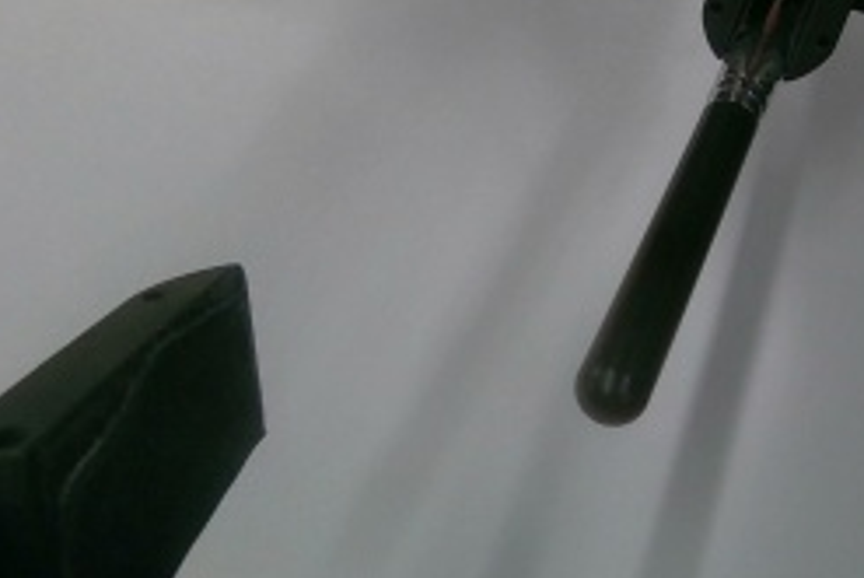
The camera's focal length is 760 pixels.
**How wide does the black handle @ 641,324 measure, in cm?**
1.1 centimetres.

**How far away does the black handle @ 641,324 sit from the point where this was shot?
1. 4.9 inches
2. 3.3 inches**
1.

